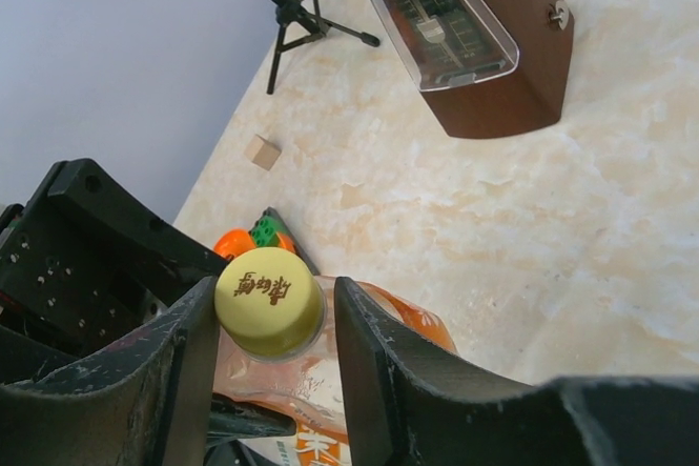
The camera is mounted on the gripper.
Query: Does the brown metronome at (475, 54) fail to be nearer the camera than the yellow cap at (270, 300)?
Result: Yes
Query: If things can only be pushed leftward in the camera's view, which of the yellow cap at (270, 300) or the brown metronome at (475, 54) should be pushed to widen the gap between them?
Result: The yellow cap
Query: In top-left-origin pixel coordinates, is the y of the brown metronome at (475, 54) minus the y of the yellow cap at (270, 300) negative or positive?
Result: Negative
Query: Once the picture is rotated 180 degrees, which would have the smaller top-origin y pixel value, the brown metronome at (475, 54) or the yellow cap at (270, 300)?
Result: The yellow cap
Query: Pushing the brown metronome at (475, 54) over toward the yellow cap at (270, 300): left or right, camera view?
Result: Left
